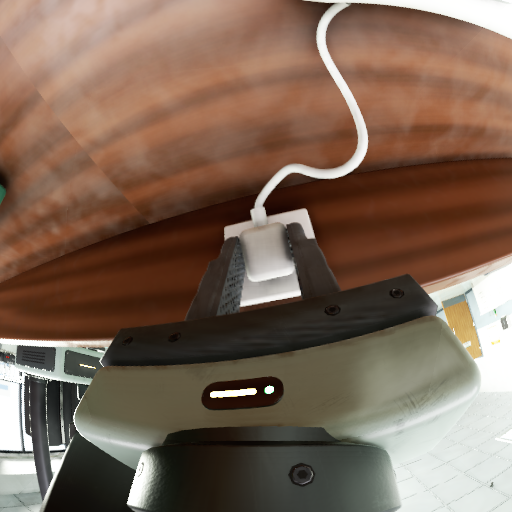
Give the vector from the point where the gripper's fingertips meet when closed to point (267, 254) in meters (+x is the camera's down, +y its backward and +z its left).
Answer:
(0.008, 0.011, -0.001)

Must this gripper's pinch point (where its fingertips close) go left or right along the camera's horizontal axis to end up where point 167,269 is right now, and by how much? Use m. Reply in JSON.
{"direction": "left", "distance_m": 0.100}

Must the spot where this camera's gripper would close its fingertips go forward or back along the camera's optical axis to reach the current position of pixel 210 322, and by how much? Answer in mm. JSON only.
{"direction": "back", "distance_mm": 109}

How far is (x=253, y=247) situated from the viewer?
0.577 feet

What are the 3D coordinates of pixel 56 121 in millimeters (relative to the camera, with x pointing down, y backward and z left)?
(-120, -140, 178)

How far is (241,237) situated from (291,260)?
0.132ft

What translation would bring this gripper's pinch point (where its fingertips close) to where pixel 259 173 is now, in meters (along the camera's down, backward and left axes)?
(-0.076, -0.055, 0.004)

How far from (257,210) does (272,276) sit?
51 mm

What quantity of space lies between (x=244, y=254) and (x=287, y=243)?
32mm

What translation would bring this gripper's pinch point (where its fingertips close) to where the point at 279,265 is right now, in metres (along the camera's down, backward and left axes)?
(0.016, 0.012, -0.010)

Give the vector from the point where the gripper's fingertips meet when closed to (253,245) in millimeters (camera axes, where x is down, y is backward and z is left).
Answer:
(1, 10, 9)

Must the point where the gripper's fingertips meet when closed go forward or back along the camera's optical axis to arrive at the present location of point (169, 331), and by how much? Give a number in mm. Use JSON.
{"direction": "back", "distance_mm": 109}

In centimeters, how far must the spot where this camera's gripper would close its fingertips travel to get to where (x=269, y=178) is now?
9.7

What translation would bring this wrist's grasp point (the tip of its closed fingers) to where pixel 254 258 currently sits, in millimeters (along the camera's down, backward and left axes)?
(11, 10, 8)

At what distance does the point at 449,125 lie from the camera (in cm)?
18.2

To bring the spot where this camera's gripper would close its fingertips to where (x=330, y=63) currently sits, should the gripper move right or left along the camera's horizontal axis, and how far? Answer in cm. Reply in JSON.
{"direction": "right", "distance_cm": 4.2}

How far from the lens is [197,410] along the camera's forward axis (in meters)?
0.046

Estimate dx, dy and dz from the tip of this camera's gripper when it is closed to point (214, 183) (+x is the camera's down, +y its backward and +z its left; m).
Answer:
(-0.067, -0.060, 0.051)

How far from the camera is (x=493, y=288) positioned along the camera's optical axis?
12.057 feet

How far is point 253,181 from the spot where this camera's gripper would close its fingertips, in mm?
96
